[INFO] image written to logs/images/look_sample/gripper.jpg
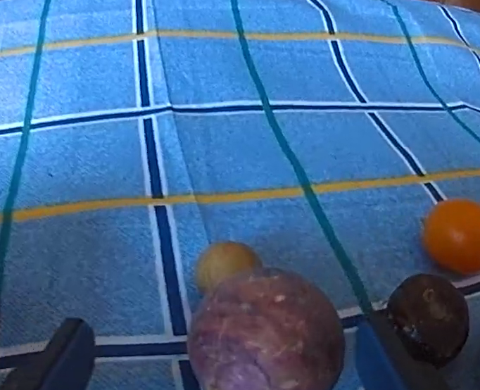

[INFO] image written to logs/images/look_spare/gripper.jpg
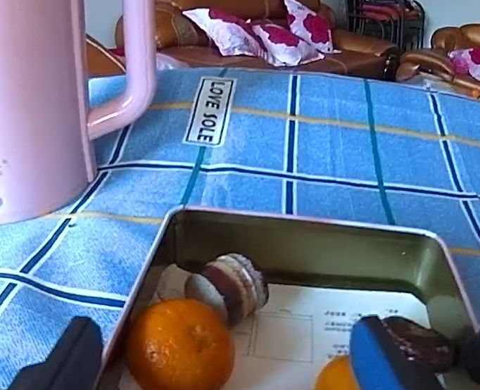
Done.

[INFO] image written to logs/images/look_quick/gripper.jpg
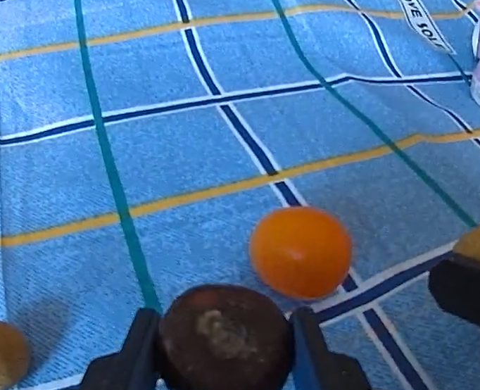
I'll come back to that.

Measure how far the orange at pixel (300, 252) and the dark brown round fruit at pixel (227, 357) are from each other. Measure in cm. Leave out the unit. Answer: 6.2
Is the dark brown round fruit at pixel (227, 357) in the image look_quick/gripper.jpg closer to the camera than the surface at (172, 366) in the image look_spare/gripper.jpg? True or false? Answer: True.
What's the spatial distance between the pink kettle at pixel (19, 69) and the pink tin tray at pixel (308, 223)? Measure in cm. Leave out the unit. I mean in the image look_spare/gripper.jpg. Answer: 20.8
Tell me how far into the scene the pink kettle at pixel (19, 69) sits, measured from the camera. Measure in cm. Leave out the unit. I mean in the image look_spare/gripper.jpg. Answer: 25.0
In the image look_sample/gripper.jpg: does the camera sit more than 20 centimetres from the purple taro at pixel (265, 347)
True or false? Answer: False.
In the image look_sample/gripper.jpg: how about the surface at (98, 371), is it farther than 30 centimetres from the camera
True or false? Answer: False.
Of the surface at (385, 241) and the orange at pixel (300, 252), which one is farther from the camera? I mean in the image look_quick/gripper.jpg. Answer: surface at (385, 241)
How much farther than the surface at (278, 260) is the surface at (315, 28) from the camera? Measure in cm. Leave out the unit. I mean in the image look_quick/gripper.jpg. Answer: 17.0
